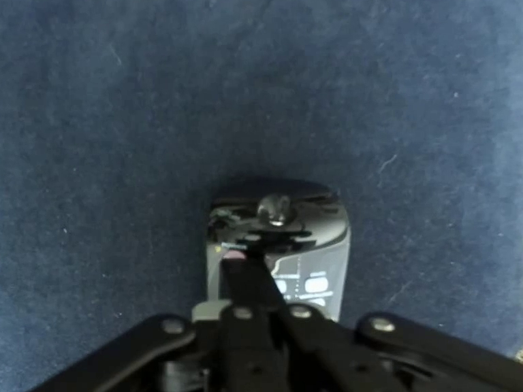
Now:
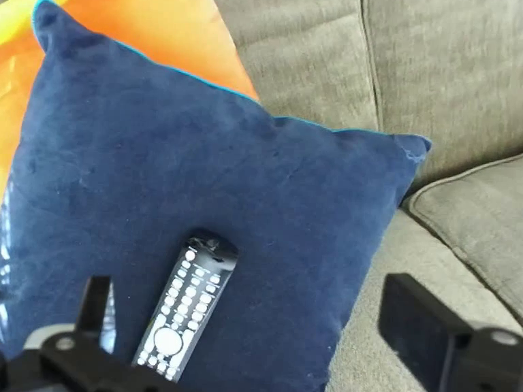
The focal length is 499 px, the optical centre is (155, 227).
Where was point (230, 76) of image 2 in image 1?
out of view
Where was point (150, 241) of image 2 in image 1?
[135, 255]
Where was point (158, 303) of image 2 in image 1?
hidden
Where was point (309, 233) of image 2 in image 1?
[458, 103]
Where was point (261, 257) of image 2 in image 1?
[377, 194]
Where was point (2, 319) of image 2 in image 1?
out of view
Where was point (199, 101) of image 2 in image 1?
out of view
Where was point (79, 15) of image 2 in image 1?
out of view
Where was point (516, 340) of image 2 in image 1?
on the gripper
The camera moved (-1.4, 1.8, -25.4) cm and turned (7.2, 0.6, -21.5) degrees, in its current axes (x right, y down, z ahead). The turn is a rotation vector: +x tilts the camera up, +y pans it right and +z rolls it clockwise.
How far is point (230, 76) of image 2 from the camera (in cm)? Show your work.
Same point in image 1: out of view, so can't triangulate
Estimated depth ≈ 58.5 cm
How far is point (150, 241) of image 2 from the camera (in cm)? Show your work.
Same point in image 1: (135, 255)
Lens distortion: small
Without the rotation = (135, 255) rotated by (-7.2, -0.6, 21.5) degrees = (109, 307)
Disparity in y = 307 - 241 = 66 px
Pixels from centre = 307 - 227 = 80 px
Depth = (focal length · move down - pixels from centre · move ahead) / disparity = (499 · 1.8 - 80 · (-25.4)) / 66 = (898.2 - (-2032)) / 66 = 2930.2 / 66 = 44.4 cm
